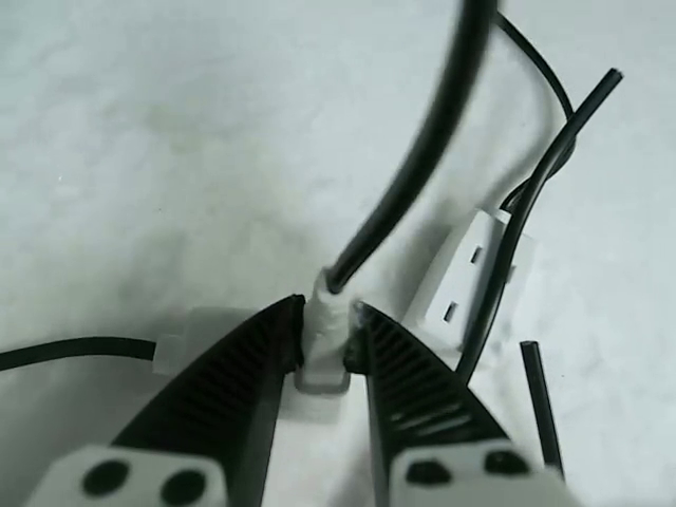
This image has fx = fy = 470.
Would you say the point at 490,434 is behind the point at 471,120, depth-wise, from the camera's view? Write 1 for yes and 0 for no.
0
please estimate depth for the point at 596,60
In centimetres, please. A rough figure will do.
~21 centimetres
Tell me the distance from the viewpoint to the point at 13,399. In centimetres, please. A rough figure will do.
~13 centimetres
How far away does the point at 26,464 sit from the point where this was shot (centimetres)? A rough figure will do.
~13 centimetres
How far off is the point at 485,385 from whoever took this picture (centimetres)? A rough figure will do.
~16 centimetres
the depth at the point at 351,95 (centimetres)? A rough figure will do.
~18 centimetres
Tell me the distance between the point at 596,60 and the point at 26,464. In centimetres, please. A rough figure will do.
~25 centimetres
